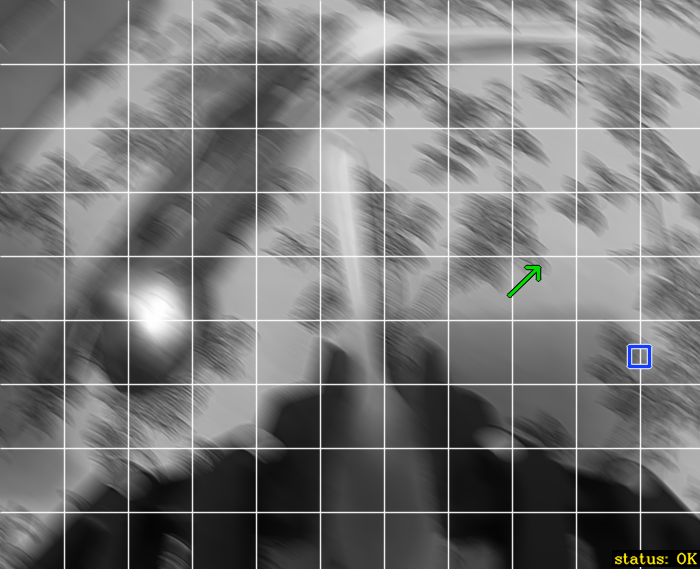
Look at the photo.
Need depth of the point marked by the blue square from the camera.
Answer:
123 mm
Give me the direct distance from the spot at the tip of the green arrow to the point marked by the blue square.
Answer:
48 mm
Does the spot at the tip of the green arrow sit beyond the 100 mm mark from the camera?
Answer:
yes
